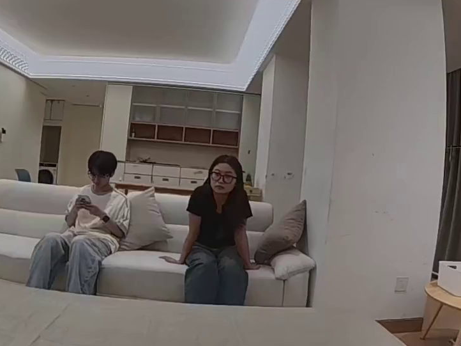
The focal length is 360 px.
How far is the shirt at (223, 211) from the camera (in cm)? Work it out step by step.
Real span ≈ 31.6 cm
Edges: (201, 220), (249, 203)
Apparent span = √((249 - 201)² + (220 - 203)²) = 51 px
Depth = focal length × real span / apparent span = 360 × 31.6 / 51 = 223.1 cm
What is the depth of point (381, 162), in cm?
204.5
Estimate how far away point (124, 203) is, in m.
2.563
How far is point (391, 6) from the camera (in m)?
2.017
